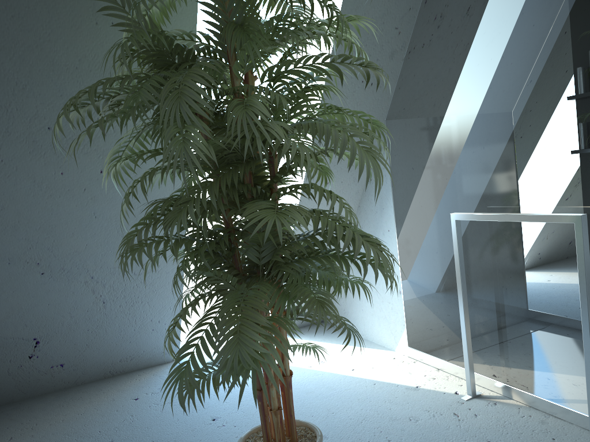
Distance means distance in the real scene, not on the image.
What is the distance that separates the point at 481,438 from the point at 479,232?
88 centimetres

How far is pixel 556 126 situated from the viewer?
192 cm

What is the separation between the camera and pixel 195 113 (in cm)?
141

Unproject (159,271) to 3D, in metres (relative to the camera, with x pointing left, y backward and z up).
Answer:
(0.75, -2.83, -0.28)

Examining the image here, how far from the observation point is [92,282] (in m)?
2.68

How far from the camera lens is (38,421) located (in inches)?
105

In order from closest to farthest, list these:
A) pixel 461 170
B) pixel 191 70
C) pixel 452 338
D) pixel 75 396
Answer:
pixel 191 70 < pixel 461 170 < pixel 452 338 < pixel 75 396

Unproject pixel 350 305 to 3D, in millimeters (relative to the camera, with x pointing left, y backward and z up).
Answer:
(-378, -3474, -574)

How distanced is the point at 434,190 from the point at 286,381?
1.36 m

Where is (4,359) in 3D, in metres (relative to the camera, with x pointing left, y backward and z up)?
(1.56, -2.75, -0.74)

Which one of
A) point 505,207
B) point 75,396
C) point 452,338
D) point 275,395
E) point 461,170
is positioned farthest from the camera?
point 75,396

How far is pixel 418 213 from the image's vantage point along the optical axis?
2.70 m

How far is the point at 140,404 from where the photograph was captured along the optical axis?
2734mm

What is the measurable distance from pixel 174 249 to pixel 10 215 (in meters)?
1.25

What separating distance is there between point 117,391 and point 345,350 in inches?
54.1

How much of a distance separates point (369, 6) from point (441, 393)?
1.86 m

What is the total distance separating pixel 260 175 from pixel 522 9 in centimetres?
125

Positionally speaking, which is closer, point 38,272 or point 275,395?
point 275,395

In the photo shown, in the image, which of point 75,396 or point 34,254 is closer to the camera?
point 34,254

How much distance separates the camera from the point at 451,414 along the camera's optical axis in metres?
2.23

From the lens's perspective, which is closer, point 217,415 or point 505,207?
point 505,207

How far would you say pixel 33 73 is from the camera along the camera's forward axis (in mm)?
1927

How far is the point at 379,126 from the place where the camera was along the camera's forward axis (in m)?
1.70
